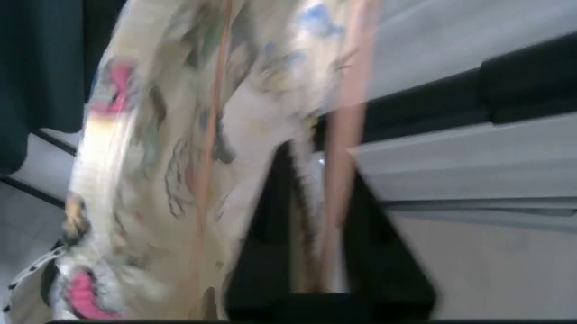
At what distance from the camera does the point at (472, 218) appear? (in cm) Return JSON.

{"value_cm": 99.2}

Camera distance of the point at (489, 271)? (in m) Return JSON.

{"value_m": 0.895}

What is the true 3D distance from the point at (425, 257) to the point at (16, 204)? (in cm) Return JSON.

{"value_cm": 128.4}

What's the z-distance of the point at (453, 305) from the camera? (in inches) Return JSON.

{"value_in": 35.6}

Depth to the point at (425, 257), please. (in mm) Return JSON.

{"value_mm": 1034}

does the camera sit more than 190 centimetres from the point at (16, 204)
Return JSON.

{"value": false}

